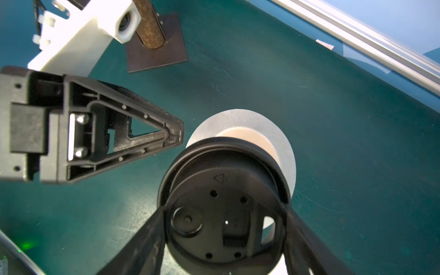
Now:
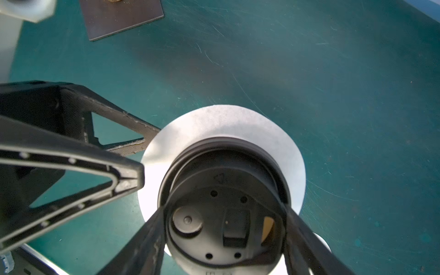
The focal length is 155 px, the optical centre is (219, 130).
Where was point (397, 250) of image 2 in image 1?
[384, 263]
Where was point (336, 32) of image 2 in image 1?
[311, 81]
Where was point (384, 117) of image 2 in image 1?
[354, 142]
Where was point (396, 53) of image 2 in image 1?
[355, 97]
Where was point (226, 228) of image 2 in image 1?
moved
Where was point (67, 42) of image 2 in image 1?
[108, 72]
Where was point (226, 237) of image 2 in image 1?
moved
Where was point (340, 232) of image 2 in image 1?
[332, 243]
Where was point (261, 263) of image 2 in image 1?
moved
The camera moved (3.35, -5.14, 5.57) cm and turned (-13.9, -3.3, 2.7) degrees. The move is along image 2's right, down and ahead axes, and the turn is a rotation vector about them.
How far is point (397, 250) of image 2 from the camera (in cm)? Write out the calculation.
Same point in image 1: (384, 263)
Lens distortion: small, but non-square pixels can throw off triangulation
Depth by eye ≈ 27.8 cm
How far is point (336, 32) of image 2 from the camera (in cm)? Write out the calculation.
Same point in image 1: (311, 81)
Lens distortion: small, but non-square pixels can throw off triangulation
Depth by eye ≈ 28.2 cm
